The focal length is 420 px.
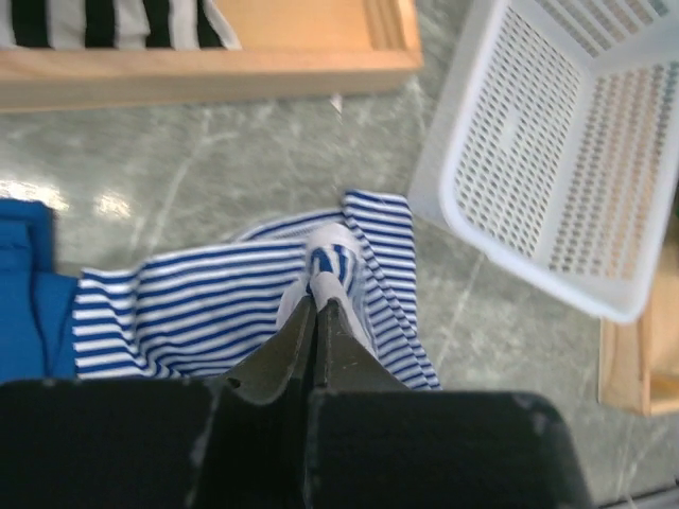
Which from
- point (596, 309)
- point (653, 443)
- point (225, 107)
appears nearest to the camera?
point (225, 107)

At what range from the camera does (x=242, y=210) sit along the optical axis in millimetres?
325

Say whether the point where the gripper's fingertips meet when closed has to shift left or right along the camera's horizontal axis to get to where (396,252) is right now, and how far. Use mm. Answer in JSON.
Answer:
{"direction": "right", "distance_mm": 59}

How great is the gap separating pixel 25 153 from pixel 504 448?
0.33 meters

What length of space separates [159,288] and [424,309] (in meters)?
0.24

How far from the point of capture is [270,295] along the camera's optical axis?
324 millimetres

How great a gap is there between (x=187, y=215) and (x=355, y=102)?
178 mm

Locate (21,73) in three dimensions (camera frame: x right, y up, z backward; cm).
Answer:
(-17.0, 9.9, -22.1)

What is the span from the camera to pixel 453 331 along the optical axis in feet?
1.37

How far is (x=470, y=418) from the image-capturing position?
1.27 inches

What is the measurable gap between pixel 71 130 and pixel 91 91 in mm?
38

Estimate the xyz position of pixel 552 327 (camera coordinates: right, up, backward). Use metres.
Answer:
(0.252, -0.082, -0.486)

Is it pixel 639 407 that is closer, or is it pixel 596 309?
pixel 596 309

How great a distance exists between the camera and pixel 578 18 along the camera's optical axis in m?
0.45

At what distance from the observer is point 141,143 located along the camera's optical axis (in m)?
0.29

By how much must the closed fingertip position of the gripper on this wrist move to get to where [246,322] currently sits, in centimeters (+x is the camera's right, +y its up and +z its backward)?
(-6.3, -3.2, -16.5)

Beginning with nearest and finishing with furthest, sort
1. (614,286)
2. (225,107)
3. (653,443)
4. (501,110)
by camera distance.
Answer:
(225,107)
(614,286)
(501,110)
(653,443)

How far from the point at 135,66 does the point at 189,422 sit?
10.63 inches

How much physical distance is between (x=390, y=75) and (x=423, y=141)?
3.29 inches

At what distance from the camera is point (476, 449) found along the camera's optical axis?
0.101ft

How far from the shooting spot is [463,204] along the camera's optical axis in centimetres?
41.6

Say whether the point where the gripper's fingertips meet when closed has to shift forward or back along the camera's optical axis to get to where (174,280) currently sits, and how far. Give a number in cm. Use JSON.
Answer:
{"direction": "forward", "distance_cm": 13.7}

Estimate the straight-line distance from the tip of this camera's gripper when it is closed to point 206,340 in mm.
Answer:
170

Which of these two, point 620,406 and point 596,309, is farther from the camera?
point 620,406

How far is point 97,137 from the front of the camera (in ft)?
0.92

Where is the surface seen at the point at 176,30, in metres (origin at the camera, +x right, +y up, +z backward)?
(-0.113, 0.159, -0.288)
